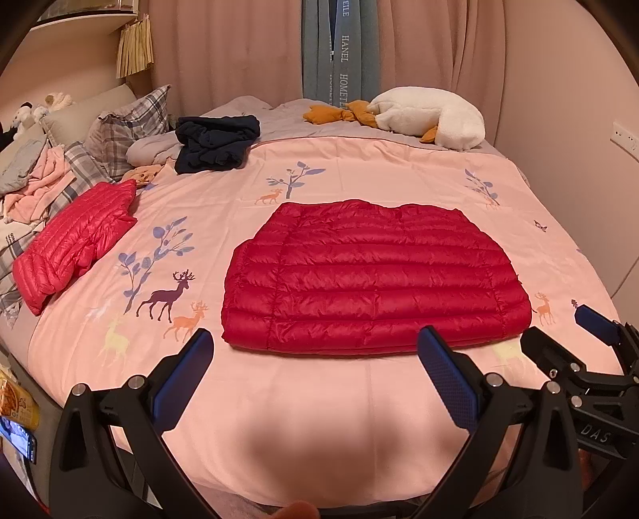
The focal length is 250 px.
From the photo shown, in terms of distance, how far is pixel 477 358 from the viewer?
0.264 metres

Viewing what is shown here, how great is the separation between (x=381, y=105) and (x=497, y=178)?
1.732ft

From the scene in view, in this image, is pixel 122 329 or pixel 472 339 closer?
pixel 472 339

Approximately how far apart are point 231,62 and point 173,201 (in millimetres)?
1123

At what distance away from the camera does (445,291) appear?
10.68 inches

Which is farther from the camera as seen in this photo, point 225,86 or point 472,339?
point 225,86

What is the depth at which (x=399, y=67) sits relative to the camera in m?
1.040

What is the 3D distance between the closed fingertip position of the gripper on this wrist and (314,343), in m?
0.143

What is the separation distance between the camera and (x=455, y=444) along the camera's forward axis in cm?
18.6

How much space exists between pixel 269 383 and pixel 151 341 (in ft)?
0.632

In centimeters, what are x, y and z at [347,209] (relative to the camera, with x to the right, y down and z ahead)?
(4.9, -7.9, 38.4)

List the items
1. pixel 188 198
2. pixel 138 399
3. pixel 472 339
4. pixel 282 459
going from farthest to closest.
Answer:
1. pixel 188 198
2. pixel 472 339
3. pixel 282 459
4. pixel 138 399

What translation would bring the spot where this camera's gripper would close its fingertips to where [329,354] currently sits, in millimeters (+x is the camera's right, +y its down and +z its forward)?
(15, 76, 141)

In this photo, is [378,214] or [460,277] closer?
[460,277]

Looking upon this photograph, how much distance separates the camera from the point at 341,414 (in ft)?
0.763

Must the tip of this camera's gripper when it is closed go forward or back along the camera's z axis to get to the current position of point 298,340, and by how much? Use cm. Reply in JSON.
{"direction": "forward", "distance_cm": 13.1}

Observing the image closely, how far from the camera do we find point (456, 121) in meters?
0.697

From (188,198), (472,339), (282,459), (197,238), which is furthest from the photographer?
(188,198)

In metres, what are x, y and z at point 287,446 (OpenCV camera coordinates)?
(-0.031, 0.199, 0.205)

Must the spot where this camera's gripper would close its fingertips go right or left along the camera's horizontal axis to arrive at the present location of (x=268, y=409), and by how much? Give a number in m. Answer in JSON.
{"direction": "left", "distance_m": 0.054}

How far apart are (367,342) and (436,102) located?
907mm

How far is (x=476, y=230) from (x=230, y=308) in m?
0.420

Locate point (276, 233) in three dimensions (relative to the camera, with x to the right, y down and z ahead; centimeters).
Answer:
(-6.2, -4.0, 37.1)

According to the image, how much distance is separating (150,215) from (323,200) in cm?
47.3

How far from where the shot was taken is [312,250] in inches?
12.47

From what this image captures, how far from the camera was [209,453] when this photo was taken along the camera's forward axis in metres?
0.188

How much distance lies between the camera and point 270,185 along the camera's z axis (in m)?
0.635
